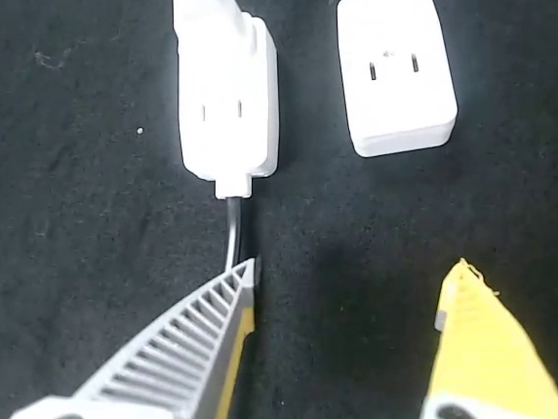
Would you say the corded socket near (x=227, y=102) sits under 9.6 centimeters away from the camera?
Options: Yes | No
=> No
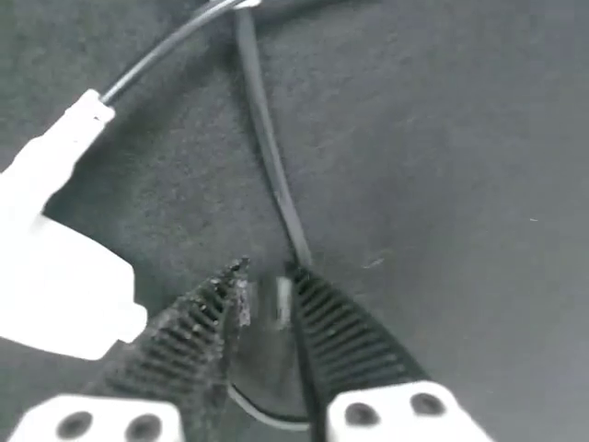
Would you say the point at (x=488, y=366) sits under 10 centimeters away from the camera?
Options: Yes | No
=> No
